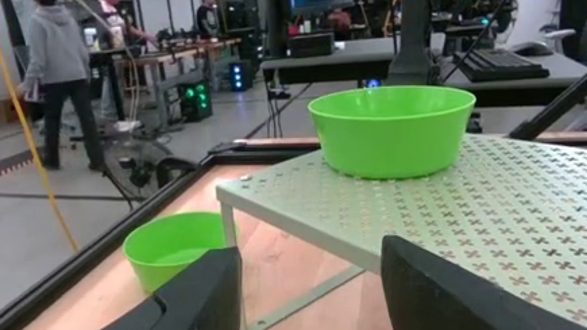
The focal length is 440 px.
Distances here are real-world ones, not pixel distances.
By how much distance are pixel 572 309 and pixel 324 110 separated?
239 millimetres

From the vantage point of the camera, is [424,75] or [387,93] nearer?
[387,93]

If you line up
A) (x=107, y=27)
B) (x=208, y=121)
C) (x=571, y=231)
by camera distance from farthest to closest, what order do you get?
(x=208, y=121)
(x=107, y=27)
(x=571, y=231)

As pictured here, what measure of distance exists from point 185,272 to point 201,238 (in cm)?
41.8

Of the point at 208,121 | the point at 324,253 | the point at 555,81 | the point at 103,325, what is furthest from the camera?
the point at 208,121

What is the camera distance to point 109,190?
3.064 m

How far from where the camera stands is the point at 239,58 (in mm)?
5461

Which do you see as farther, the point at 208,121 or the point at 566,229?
the point at 208,121

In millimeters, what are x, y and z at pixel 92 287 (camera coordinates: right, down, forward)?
(-206, 125, 430)

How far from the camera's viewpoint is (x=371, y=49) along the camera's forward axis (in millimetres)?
1149

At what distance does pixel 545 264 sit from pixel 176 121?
15.694ft

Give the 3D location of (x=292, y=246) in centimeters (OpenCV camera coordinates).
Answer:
(-0.2, 9.2, 49.3)

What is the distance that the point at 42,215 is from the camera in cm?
269.3

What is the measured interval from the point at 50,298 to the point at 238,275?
405 mm

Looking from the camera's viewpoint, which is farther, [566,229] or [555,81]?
[555,81]

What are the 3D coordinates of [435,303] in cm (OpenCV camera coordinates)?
(2.5, 2.5, 7.8)

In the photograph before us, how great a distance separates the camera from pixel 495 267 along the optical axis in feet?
0.621

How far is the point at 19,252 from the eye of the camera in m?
2.242

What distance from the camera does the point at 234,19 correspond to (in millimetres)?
5201

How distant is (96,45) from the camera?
12.267 feet

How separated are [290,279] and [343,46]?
985 millimetres

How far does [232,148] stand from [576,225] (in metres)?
0.675

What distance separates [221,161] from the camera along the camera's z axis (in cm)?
80.5
